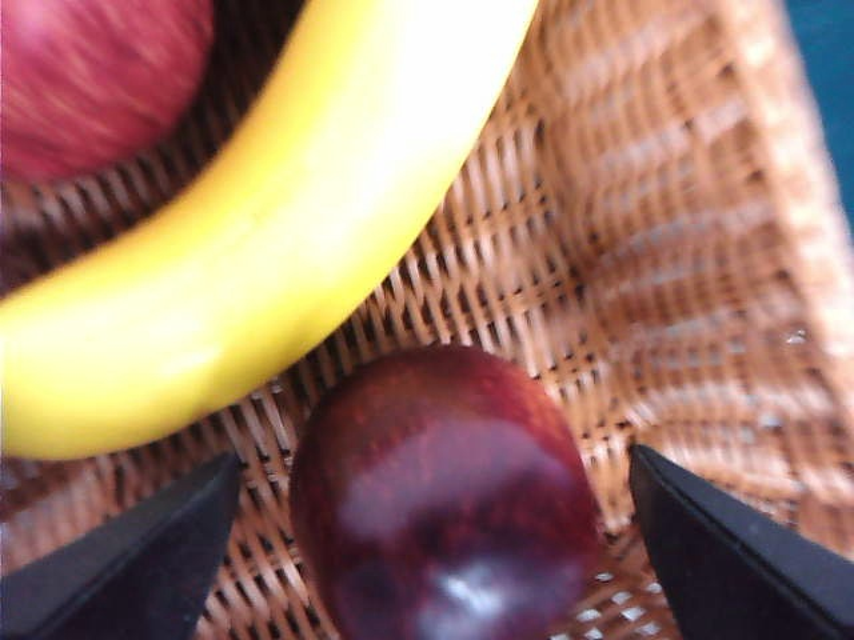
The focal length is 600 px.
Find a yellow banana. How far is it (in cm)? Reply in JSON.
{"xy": [255, 254], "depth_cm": 11.4}
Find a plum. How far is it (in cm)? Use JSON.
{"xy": [447, 494], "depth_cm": 10.7}
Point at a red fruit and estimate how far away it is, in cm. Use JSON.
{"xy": [94, 74], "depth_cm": 10.0}
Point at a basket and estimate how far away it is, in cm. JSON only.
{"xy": [666, 268], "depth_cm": 14.1}
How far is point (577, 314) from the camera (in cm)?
16.8
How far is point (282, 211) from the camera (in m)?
0.115
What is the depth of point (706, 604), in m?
0.094
